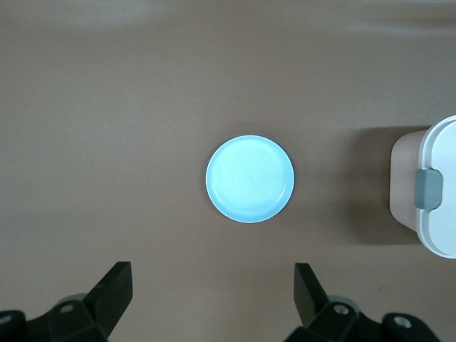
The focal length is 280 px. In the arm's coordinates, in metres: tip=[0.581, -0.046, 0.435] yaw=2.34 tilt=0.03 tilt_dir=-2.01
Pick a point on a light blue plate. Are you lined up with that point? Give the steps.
Light blue plate: pixel (249, 174)
Where the gripper would land: (228, 191)
Error right in the picture ~ 0.047 m
Error up in the picture ~ 0.037 m
Picture right, in the arm's axes = (cos(yaw), sin(yaw)) = (cos(2.34), sin(2.34)) = (-0.696, 0.718)
Picture up, in the arm's axes = (-sin(yaw), cos(yaw)) = (-0.718, -0.696)
Move = error right * picture right + error up * picture up = 0.047 * (-0.696, 0.718) + 0.037 * (-0.718, -0.696) = (-0.059, 0.008) m
New position = tip + move = (0.581, -0.046) + (-0.059, 0.008) = (0.522, -0.038) m
Distance to move = sqrt((-0.059)**2 + 0.008**2) = 0.060 m
Lined up (within 0.02 m)? 0.060 >= 0.02, so no
